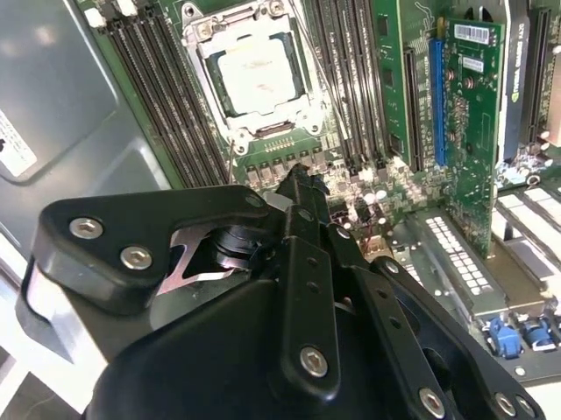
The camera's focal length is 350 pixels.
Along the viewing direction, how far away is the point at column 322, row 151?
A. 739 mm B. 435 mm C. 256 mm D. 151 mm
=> C.
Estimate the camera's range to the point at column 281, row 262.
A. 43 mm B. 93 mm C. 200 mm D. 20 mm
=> B.
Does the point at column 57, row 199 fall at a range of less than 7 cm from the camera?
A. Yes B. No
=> B.
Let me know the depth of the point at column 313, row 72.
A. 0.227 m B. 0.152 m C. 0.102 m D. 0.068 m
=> A.
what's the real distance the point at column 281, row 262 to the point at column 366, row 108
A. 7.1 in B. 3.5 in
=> A.
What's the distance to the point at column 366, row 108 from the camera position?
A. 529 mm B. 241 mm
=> B.
